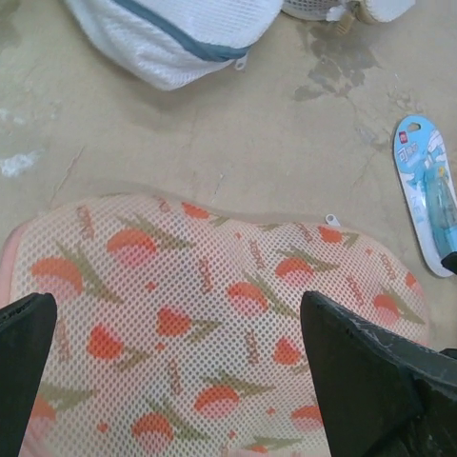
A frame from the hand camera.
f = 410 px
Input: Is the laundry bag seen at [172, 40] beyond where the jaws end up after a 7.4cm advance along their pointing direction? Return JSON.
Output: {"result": true}
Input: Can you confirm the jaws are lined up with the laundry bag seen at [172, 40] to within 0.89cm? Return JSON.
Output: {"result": false}
